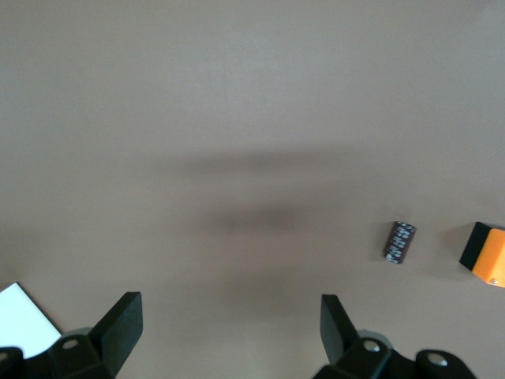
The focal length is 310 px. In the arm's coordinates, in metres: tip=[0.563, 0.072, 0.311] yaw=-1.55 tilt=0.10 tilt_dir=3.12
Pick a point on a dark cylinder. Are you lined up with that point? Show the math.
Dark cylinder: pixel (400, 242)
Going straight down, the gripper lands at: (246, 185)
Offset right in the picture ≈ 0.236 m
Offset up in the picture ≈ -0.088 m
Picture right, in the arm's axes = (cos(yaw), sin(yaw)) = (cos(-1.55), sin(-1.55)) = (0.021, -1.000)
Picture up, in the arm's axes = (-sin(yaw), cos(yaw)) = (1.000, 0.021)
Move = offset right × picture right + offset up × picture up = 0.236 × (0.021, -1.000) + (-0.088) × (1.000, 0.021) = (-0.083, -0.238) m
New position = tip + move = (0.563, 0.072) + (-0.083, -0.238) = (0.480, -0.166) m
Length of the move = √((-0.083)² + (-0.238)²) = 0.252 m
Lined up (within 0.02 m)? 0.252 ≥ 0.02, so no
